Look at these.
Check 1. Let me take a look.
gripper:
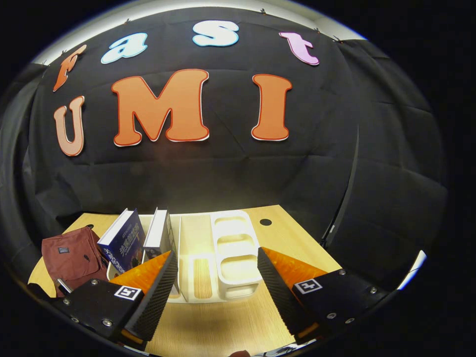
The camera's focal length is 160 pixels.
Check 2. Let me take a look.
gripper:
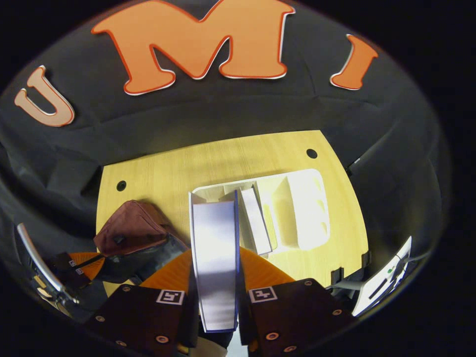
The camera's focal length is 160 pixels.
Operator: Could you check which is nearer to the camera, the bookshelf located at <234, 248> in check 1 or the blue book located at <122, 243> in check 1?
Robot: the blue book
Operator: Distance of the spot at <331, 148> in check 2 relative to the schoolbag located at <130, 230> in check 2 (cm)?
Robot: about 95.0 cm
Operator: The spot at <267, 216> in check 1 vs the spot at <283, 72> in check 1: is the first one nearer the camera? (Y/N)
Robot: N
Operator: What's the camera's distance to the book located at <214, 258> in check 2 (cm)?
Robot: about 10.1 cm
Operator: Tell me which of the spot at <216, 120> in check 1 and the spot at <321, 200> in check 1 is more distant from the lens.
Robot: the spot at <321, 200> in check 1
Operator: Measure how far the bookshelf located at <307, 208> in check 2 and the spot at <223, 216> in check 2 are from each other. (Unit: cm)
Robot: about 35.4 cm
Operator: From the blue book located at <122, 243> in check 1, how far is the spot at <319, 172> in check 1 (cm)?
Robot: about 85.3 cm
